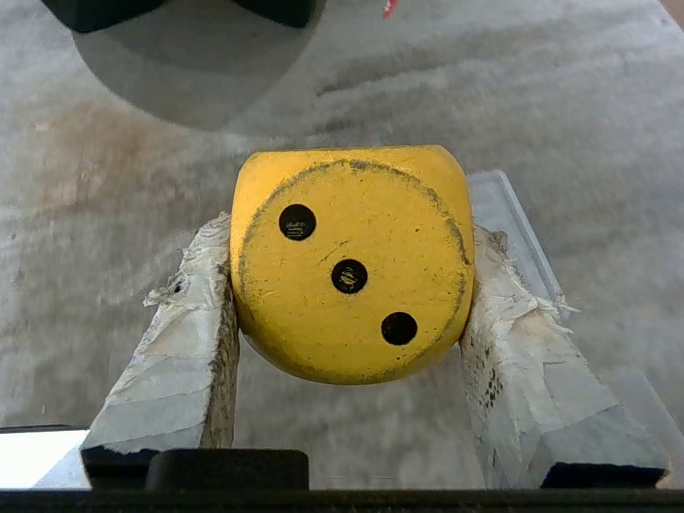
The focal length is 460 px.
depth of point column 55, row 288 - 28.5 inches
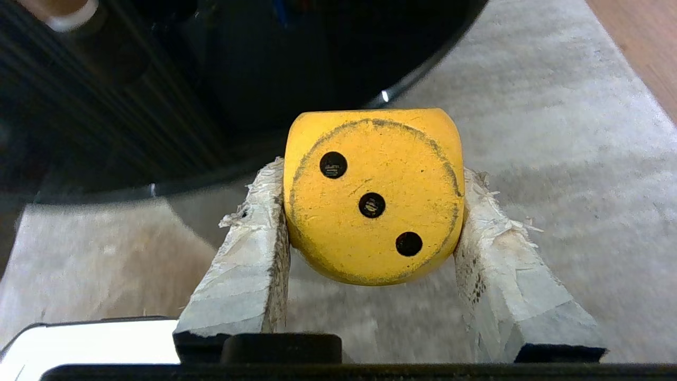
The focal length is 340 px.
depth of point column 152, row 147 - 12.7 inches
